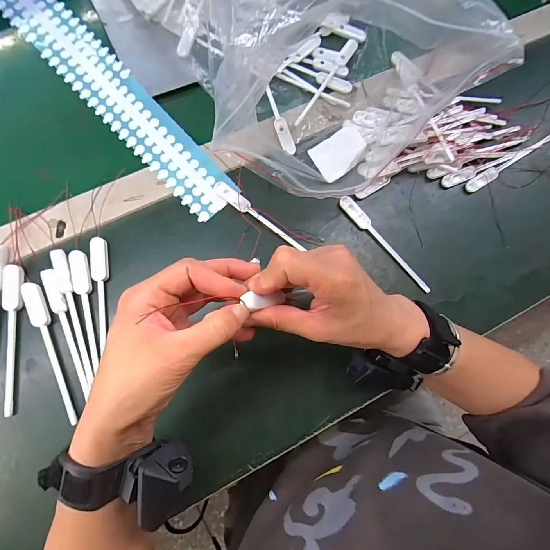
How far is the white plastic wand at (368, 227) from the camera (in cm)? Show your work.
Edge pixels: (341, 197), (427, 293)
True size: about 14.8 cm
Size in the image = sqrt((427 - 341)^2 + (293 - 197)^2) = 129 px
Focal length: about 310 px
Depth = focal length * true size / size in the image = 310 * 14.8 / 129 = 35.6 cm
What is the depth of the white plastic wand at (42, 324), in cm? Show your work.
Edge pixels: (28, 282), (75, 424)
True size: about 14.7 cm
Size in the image = sqrt((75 - 28)^2 + (424 - 282)^2) = 150 px
Depth = focal length * true size / size in the image = 310 * 14.7 / 150 = 30.4 cm
